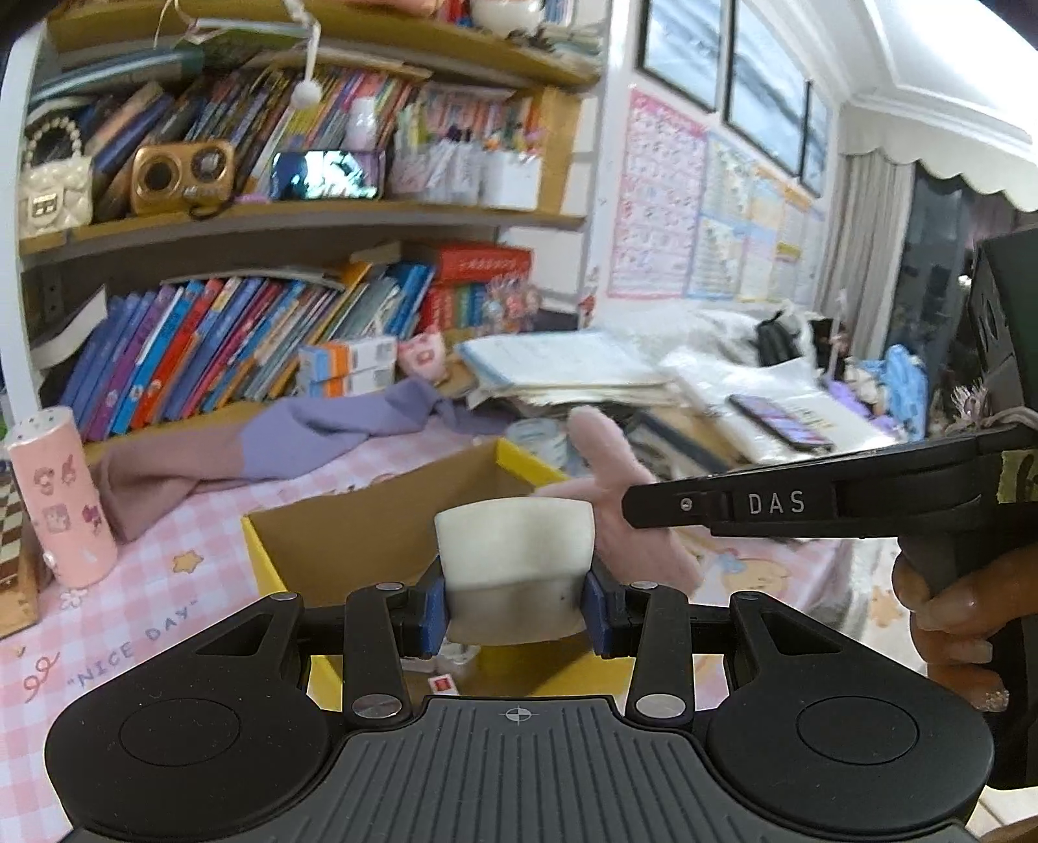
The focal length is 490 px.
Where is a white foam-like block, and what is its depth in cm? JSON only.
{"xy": [513, 557], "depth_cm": 12.2}
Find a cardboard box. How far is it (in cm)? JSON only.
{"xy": [322, 548], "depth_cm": 35.1}
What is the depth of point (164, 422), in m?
0.561
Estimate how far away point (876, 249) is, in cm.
265.4
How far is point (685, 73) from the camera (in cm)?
122.6
